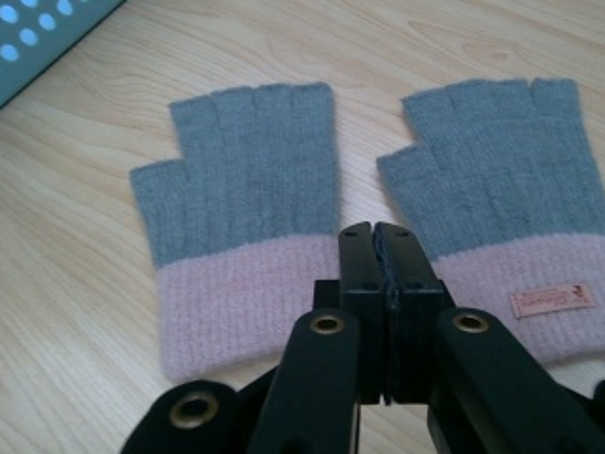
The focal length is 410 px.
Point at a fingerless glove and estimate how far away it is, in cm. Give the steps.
Pixel: (242, 190)
Opposite edges: (149, 244), (339, 213)
Apparent size = sqrt((339 - 149)^2 + (244 - 213)^2) = 193 px
Real size: about 9.3 cm
Depth = focal length * real size / apparent size = 410 * 9.3 / 193 = 19.8 cm
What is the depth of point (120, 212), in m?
0.22
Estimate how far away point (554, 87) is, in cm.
22.4
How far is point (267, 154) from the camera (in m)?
0.22
